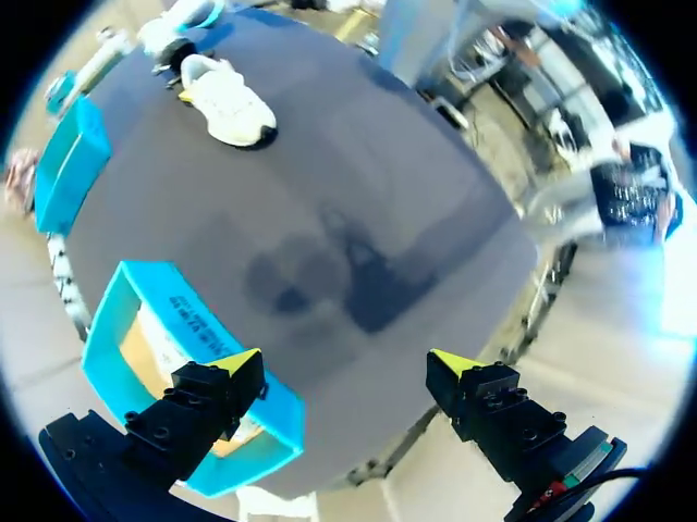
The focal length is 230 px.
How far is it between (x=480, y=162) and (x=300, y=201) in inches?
16.78

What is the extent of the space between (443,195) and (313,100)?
33.3cm

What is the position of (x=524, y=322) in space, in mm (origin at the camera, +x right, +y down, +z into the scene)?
(1399, 444, 1381)

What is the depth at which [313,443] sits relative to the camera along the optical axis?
380mm

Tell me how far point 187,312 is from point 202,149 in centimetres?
31.2

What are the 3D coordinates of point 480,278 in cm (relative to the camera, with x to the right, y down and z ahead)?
(28.9, 2.8, 43.8)

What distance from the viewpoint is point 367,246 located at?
0.40m

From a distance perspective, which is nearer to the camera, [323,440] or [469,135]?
[323,440]

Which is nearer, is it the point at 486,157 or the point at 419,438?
the point at 419,438

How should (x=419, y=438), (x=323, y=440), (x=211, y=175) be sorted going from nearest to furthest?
1. (x=211, y=175)
2. (x=323, y=440)
3. (x=419, y=438)

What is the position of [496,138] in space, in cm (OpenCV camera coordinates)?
(120.2, -103.0, 135.6)

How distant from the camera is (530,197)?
4.623ft

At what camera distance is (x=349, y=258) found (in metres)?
0.39

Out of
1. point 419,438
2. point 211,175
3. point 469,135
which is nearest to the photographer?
point 211,175

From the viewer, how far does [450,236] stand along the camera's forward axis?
42.5 cm

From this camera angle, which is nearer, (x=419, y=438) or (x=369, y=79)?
(x=369, y=79)

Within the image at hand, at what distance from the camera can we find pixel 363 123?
39.7 cm

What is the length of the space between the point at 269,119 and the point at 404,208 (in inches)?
11.55

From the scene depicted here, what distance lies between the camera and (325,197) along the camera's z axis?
386mm

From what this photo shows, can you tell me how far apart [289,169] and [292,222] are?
0.327ft

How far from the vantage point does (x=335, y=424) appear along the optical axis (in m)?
0.39

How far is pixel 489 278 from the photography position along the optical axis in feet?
1.45

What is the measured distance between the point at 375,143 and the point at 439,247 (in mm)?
239
